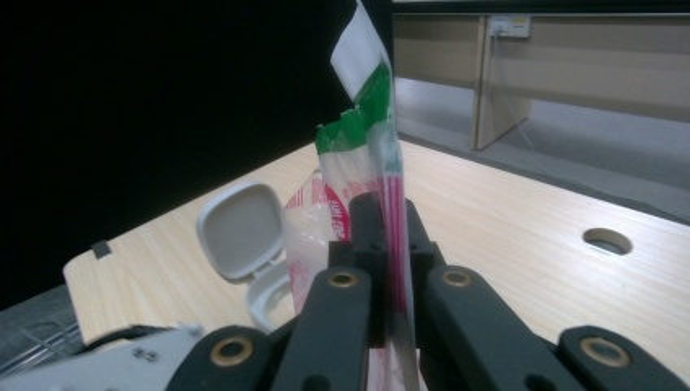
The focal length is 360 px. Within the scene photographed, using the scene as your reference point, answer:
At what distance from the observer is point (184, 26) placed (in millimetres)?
971

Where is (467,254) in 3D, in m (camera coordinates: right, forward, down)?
(0.152, 0.434, 0.073)

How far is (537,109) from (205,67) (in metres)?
1.987

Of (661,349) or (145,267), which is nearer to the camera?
(661,349)

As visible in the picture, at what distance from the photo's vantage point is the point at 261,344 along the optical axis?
57 mm

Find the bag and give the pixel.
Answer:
(366, 139)

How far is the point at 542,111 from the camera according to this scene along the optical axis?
2.182 meters

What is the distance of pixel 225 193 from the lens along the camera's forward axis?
27.9 cm

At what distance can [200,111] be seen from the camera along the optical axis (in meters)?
1.069

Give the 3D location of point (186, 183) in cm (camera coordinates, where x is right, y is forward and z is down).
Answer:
(-50.7, 113.3, -3.9)

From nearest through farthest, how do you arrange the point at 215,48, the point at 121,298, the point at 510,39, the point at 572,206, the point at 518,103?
the point at 121,298
the point at 572,206
the point at 215,48
the point at 510,39
the point at 518,103

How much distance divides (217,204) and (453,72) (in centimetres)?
178.7

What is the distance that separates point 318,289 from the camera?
0.068m

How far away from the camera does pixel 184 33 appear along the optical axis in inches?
38.39

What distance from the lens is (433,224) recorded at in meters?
0.490

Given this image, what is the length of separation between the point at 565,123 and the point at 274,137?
1717mm

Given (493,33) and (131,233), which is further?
(493,33)

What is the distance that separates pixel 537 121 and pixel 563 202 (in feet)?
6.094
